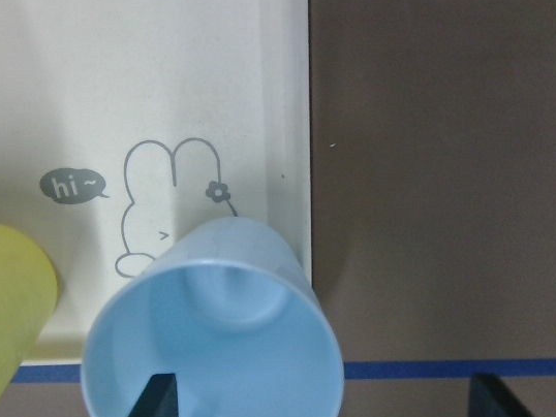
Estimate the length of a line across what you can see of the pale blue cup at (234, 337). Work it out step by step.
Real size ≈ 7.3 cm
Edges: (88, 337), (335, 337)
Size in pixels = 335 - 88 = 247 px
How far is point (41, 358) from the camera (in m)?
0.227
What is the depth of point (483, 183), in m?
0.217
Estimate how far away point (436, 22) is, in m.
0.198
